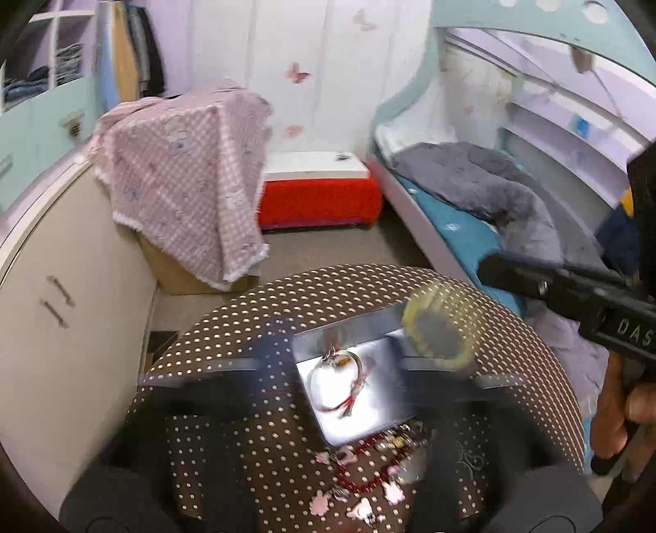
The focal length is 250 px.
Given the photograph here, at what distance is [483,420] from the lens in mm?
189

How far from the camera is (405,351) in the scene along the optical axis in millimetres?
247

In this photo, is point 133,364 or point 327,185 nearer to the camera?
point 133,364

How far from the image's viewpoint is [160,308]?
3.228 feet

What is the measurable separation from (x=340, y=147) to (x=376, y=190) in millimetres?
397

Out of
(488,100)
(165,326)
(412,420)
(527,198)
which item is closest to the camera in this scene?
(412,420)

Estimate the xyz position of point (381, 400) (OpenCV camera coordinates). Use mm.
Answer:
(50, 140, 210)

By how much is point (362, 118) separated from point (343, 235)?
2.431ft

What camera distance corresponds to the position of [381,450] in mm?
174

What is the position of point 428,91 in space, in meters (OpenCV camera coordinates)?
(0.644, -1.056, 1.309)

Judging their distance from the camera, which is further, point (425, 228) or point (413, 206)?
point (413, 206)

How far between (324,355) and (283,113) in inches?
55.45

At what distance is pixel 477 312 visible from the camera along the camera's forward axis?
0.30 meters

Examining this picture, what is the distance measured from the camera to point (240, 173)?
0.72 meters

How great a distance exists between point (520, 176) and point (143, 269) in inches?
79.33

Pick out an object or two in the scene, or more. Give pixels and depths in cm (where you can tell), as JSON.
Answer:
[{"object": "grey box", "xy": [349, 332], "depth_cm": 21.9}, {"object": "red-corded bracelet", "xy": [340, 383]}]

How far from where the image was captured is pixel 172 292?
3.428 ft

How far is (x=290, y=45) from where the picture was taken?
1005 mm
